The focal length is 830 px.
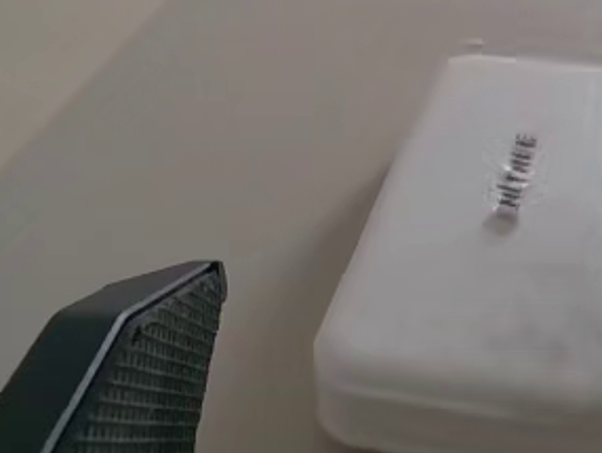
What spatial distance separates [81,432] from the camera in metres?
0.07

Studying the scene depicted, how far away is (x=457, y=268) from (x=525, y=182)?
0.132 ft

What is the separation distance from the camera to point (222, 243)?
0.26 metres

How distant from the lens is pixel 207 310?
0.330ft

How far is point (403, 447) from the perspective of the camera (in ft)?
0.56

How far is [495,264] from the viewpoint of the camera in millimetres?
188

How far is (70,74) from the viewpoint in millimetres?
377

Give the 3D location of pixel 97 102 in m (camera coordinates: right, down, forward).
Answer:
(-0.080, -0.050, 0.354)

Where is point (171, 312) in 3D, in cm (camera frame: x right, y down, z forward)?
(-1.3, 0.9, 8.8)

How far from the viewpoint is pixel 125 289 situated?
0.295ft

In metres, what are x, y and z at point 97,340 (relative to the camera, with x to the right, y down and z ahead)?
(-0.017, 0.010, 0.075)

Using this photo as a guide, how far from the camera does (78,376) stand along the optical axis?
71 millimetres

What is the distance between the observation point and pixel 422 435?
169 millimetres
